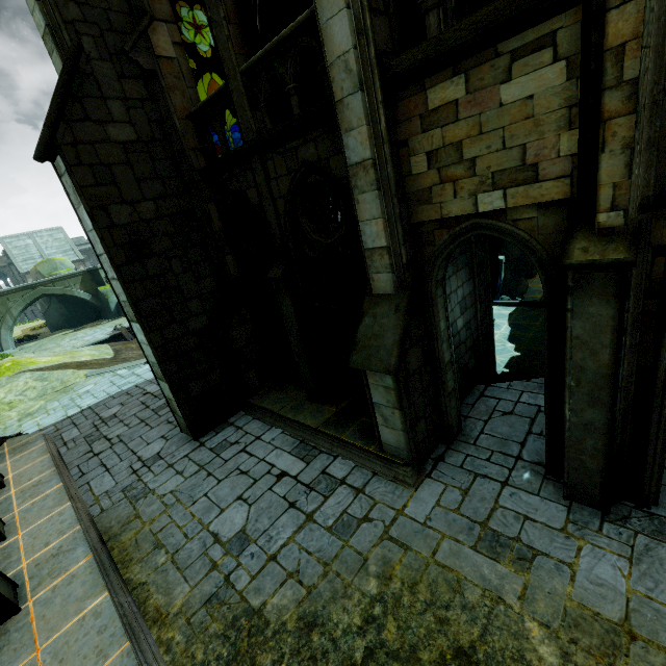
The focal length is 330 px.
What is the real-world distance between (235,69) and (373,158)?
387cm

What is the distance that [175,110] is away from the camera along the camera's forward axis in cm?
809

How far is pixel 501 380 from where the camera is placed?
11.3 m

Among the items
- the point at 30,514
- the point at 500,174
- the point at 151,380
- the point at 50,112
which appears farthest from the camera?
the point at 151,380

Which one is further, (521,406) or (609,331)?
(521,406)

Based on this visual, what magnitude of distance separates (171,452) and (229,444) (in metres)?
1.75

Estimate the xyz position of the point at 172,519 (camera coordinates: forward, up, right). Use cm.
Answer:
(689, -387, -333)

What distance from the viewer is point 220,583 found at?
541cm

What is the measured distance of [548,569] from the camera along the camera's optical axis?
4520 millimetres

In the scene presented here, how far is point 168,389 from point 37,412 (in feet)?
31.8

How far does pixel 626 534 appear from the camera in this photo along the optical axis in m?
4.69

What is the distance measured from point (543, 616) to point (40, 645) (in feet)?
22.9

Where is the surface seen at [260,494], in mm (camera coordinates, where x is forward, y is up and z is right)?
(6945, -3375, -1508)

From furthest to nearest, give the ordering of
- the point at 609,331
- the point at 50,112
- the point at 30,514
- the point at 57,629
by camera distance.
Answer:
the point at 30,514
the point at 50,112
the point at 57,629
the point at 609,331

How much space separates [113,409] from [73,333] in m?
22.7

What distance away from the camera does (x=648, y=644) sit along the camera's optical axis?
3.65m

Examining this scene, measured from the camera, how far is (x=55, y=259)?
32.5m

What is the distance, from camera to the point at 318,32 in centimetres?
534

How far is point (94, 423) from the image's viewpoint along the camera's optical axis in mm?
11938

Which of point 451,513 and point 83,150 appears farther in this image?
point 83,150

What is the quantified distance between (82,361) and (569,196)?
24.5 meters

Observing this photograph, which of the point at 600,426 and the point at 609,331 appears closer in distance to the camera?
the point at 609,331

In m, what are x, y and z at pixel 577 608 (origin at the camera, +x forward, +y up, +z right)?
(4.07, -3.37, 2.99)
